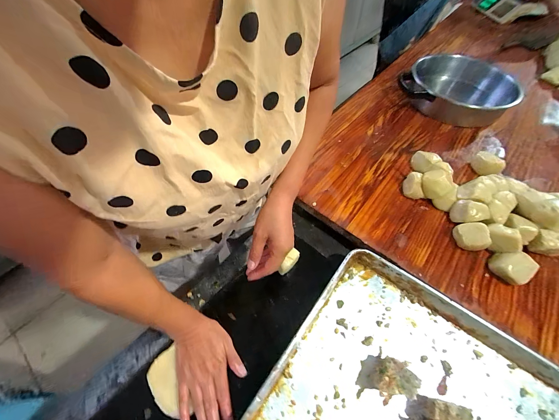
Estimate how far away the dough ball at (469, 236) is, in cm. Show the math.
Opposite edges: (452, 236), (490, 236)
Real size ≈ 8.1 cm
Size in pixels = 490 − 452 = 38 px
Focal length ≈ 240 px
Depth = focal length × real size / size in pixels = 240 × 8.1 / 38 = 51.2 cm
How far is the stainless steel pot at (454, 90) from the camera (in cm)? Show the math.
Opposite edges: (401, 74), (519, 103)
Real size ≈ 40.6 cm
Size in pixels = √((519 − 401)² + (103 − 74)²) = 122 px
Depth = focal length × real size / size in pixels = 240 × 40.6 / 122 = 79.9 cm
